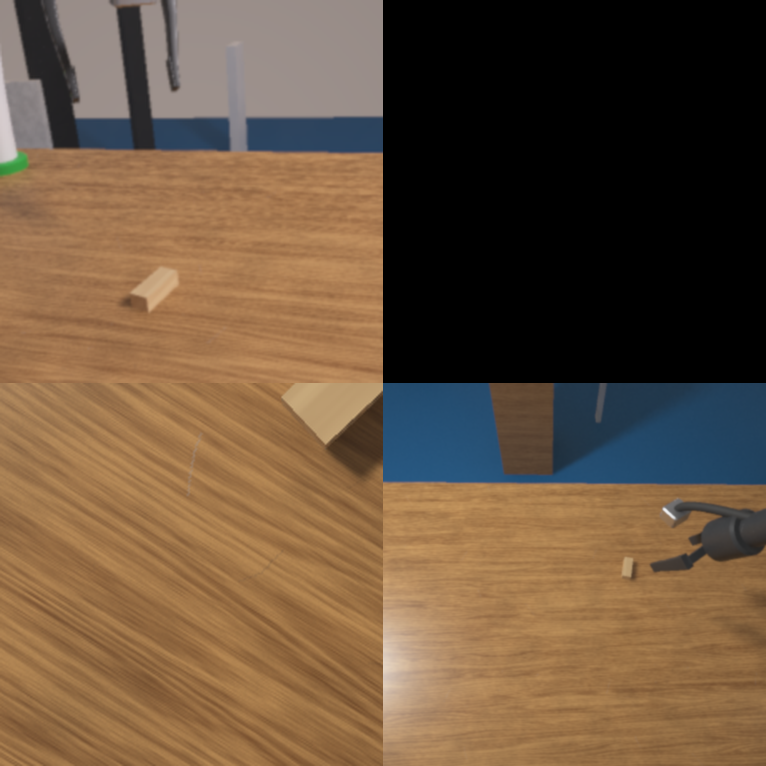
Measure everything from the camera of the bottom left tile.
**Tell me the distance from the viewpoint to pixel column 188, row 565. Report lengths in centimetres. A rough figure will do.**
Approximately 27 centimetres.

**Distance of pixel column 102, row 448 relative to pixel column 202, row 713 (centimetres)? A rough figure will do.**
Approximately 9 centimetres.

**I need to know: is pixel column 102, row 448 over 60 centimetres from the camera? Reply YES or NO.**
NO.

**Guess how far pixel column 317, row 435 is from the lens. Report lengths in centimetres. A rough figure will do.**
Approximately 25 centimetres.

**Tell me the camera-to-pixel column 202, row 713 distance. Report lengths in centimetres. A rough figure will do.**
Approximately 27 centimetres.

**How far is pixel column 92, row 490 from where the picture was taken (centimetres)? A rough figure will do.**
Approximately 27 centimetres.

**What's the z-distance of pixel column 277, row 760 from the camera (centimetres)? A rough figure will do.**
Approximately 27 centimetres.

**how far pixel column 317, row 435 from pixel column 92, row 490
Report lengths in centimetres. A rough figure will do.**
Approximately 8 centimetres.

